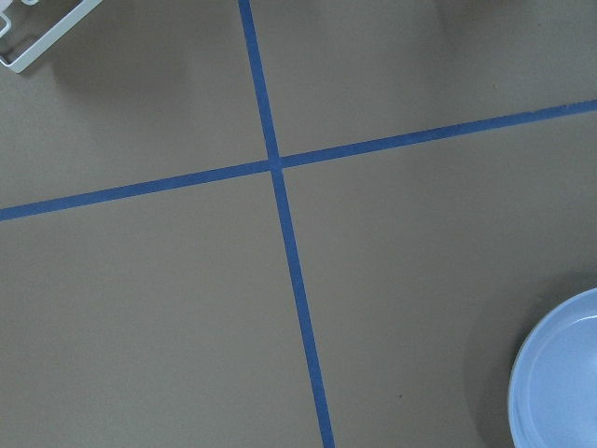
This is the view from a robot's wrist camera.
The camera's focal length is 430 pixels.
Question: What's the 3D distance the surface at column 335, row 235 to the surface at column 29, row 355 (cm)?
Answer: 27 cm.

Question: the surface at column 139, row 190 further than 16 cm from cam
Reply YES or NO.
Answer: YES.

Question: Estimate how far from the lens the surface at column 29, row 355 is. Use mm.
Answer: 359 mm.

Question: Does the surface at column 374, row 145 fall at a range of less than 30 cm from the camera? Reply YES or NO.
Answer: NO.

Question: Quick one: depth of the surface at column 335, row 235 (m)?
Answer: 0.37 m.

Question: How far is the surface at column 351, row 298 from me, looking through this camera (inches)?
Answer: 15 in.

